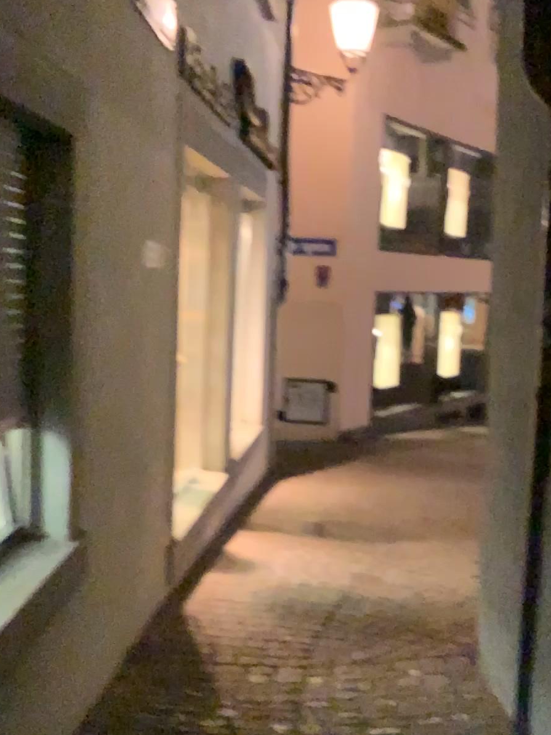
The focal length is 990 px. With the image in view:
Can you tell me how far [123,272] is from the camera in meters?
3.70

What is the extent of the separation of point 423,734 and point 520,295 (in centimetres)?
144

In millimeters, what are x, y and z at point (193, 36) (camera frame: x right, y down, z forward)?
(-412, -1647, 4932)

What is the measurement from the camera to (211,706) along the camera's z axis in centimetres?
336

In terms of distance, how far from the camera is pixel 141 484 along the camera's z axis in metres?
4.22

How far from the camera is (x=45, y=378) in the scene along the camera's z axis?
2.89 m

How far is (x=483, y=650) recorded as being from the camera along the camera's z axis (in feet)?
10.7

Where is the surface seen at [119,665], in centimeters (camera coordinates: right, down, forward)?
(-59, 111, 372)

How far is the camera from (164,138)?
451cm

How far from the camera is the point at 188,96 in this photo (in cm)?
496

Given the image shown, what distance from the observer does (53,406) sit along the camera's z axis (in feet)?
9.68

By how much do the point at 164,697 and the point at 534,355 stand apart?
1.71m

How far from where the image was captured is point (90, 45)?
10.1 ft

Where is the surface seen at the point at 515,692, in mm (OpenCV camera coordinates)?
(768, 1038, 3123)
